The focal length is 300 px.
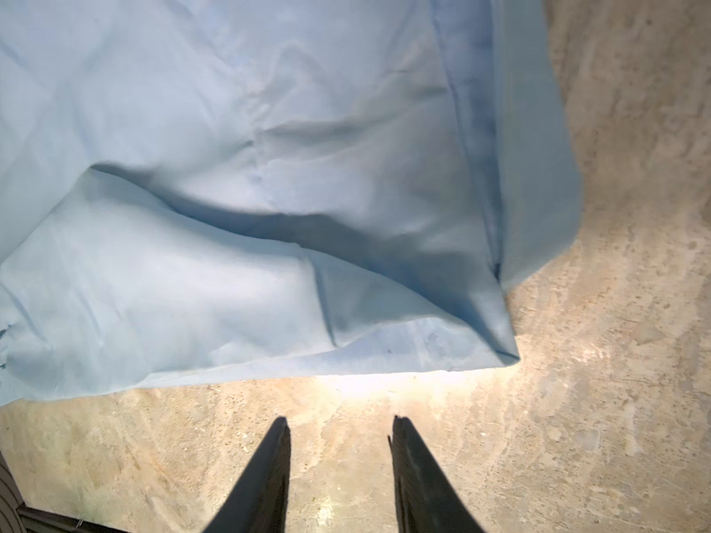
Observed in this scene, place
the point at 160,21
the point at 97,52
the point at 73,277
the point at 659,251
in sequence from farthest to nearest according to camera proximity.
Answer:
the point at 73,277, the point at 97,52, the point at 160,21, the point at 659,251

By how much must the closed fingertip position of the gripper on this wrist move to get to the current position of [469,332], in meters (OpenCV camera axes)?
(0.058, -0.021, 0.046)

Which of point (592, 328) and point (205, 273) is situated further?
point (205, 273)

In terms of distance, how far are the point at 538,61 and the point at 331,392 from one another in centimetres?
19.4

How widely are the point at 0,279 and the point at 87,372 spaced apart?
0.16 meters

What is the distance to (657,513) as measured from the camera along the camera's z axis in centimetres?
14.9

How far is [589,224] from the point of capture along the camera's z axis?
0.429ft

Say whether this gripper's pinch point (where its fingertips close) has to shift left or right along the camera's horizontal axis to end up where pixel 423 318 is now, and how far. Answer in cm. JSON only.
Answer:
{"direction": "right", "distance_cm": 3.8}

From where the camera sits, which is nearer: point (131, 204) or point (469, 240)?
point (469, 240)

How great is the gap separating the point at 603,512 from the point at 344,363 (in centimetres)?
14.5

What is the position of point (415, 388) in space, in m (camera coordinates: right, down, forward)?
(0.035, 0.066, 0.177)

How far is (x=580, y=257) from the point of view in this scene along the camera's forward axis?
0.14 meters

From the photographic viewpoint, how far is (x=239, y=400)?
0.770ft

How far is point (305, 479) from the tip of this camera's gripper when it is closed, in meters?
0.17

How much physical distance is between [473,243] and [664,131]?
0.245 ft

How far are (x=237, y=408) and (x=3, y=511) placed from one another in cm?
70.4

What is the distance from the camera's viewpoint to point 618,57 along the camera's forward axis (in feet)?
0.38

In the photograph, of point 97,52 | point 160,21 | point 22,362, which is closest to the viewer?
point 160,21

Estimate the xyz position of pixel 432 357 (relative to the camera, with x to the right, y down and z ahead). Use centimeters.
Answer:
(3.7, 4.2, 15.1)

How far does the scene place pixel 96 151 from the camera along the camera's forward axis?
21.9cm

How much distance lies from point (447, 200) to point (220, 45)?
151 mm

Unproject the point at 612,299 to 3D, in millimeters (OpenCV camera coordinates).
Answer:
(109, 13, 134)

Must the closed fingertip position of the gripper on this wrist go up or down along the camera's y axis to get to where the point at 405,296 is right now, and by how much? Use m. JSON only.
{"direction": "up", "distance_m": 0.036}

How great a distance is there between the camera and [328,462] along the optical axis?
21.6 centimetres

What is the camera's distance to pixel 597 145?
0.12 metres

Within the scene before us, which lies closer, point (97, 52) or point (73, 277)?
point (97, 52)

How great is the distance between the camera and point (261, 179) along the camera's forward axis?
17.4cm
